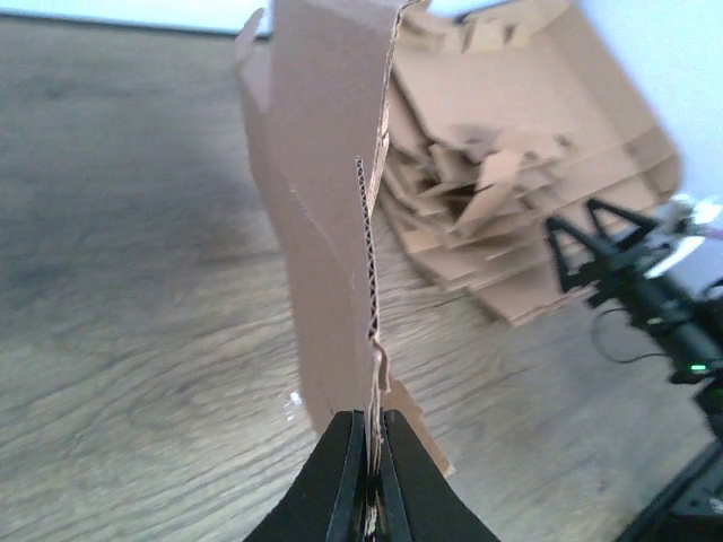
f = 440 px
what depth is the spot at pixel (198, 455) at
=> 13.3 inches
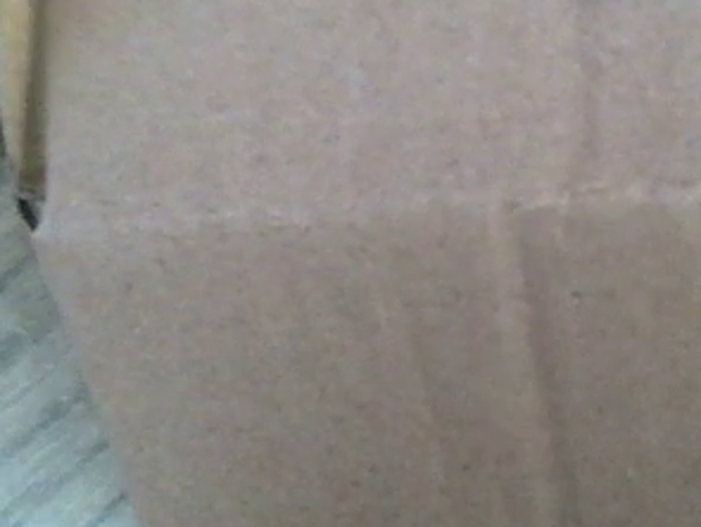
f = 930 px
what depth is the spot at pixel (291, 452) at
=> 2.6 inches
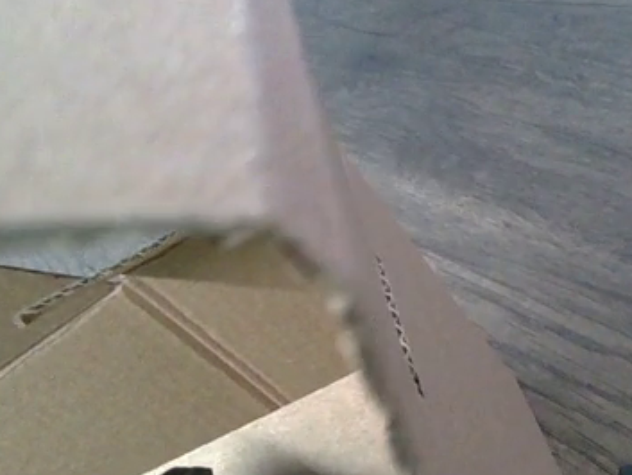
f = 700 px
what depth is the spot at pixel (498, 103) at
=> 11.7 inches
